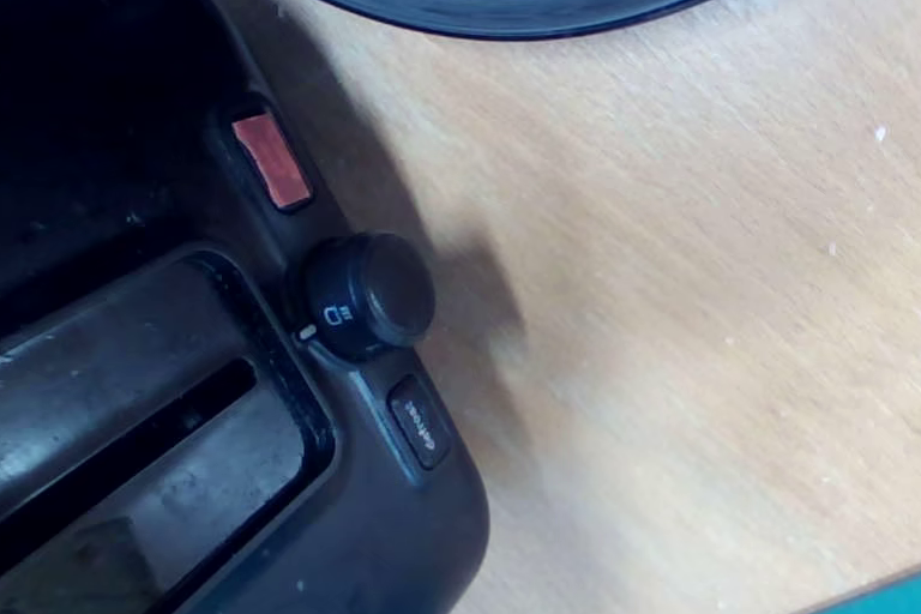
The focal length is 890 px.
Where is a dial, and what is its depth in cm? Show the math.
Position in the image: (369, 294)
Edge pixels: (309, 312), (428, 275)
Size in pixels = √((428 - 309)² + (312 - 275)²) = 125 px
True size ≈ 3.6 cm
Distance = focal length · true size / size in pixels = 890 · 3.6 / 125 = 25.6 cm
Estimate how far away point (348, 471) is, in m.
0.26
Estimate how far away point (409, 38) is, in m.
0.29
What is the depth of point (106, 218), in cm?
20.6
